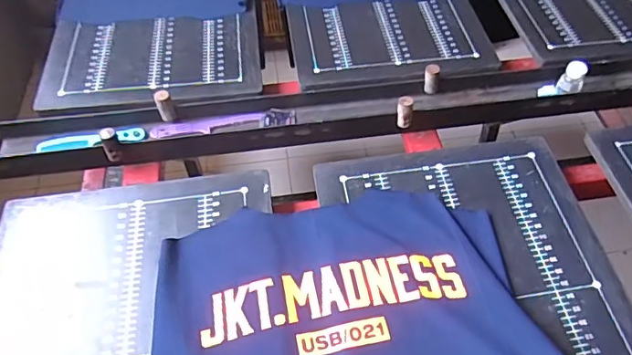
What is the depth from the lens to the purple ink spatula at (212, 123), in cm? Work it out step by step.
Edge pixels: (148, 132), (295, 115)
True size across the view: about 25.8 cm
Size in the image = sqrt((295 - 148)^2 + (132 - 115)^2) = 148 px
Focal length: about 520 px
Distance from the camera = focal length * true size / size in the image = 520 * 25.8 / 148 = 90.6 cm
